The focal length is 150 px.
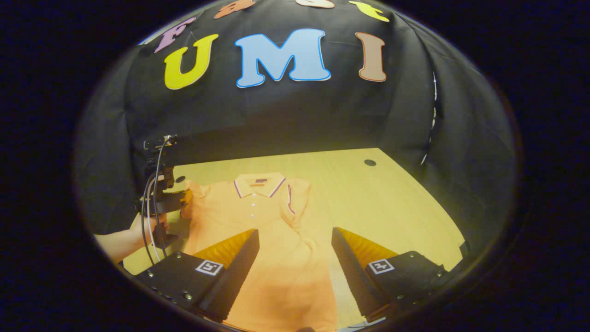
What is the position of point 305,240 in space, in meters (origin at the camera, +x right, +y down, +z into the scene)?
(0.023, 0.174, 0.290)

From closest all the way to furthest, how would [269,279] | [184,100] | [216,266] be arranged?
1. [216,266]
2. [269,279]
3. [184,100]

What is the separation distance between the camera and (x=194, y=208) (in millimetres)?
357

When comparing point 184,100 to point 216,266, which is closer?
point 216,266

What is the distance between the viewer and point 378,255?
8.0cm

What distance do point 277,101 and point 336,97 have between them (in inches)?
9.18

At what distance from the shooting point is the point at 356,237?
11.6 centimetres

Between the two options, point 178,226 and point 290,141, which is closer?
point 178,226

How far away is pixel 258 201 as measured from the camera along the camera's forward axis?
39.7cm

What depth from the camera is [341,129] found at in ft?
1.97

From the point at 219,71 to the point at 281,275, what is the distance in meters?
0.74

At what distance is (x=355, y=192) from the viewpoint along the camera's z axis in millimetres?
418

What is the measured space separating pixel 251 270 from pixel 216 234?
5.32 inches

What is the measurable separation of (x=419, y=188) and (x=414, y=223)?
0.19 meters

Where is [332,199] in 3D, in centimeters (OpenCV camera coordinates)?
(10.5, 9.4, 40.1)

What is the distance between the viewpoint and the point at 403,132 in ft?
1.87

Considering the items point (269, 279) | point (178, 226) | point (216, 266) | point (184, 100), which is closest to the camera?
point (216, 266)

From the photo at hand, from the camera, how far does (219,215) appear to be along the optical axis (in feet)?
1.13

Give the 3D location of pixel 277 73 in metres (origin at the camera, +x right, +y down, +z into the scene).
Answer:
(-0.066, -0.397, 0.426)

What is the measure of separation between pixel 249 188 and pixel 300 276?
12.46 inches

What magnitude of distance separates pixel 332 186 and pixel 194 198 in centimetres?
44.8

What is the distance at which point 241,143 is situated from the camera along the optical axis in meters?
0.59

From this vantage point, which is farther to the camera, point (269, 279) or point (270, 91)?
point (270, 91)
